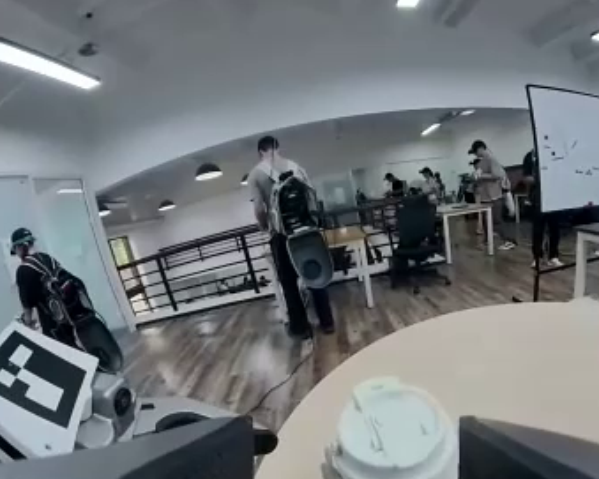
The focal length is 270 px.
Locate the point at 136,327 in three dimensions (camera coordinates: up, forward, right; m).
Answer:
(-1.170, 3.523, -2.380)

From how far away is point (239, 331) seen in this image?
2.557 m

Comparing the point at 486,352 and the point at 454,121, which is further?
the point at 454,121

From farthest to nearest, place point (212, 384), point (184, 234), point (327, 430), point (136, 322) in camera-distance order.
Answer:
point (184, 234) → point (136, 322) → point (212, 384) → point (327, 430)

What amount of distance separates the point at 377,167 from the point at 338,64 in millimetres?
1630

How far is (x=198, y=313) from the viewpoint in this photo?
3.405 m

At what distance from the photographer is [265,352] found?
2032 mm

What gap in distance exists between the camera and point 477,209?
3025 mm

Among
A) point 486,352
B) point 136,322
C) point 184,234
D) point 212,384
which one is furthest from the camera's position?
point 184,234

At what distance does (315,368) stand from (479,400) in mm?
1500

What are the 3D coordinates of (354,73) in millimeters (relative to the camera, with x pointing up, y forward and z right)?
(1967, 2929, 568)

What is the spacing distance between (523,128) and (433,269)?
3.278 metres

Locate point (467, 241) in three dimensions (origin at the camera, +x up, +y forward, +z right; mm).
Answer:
(50, 3753, 2657)

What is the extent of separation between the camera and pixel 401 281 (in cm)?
284.1

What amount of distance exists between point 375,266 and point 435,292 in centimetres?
100.5

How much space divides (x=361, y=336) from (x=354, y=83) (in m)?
2.786

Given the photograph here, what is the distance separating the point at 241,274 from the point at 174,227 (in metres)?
1.533

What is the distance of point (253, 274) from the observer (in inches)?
141.51

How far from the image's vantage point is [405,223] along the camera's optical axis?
2.822m

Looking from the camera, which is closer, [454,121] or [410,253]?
[410,253]

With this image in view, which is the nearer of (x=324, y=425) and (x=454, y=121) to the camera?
(x=324, y=425)

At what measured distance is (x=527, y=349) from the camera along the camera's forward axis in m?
0.388

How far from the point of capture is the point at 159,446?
5.2cm
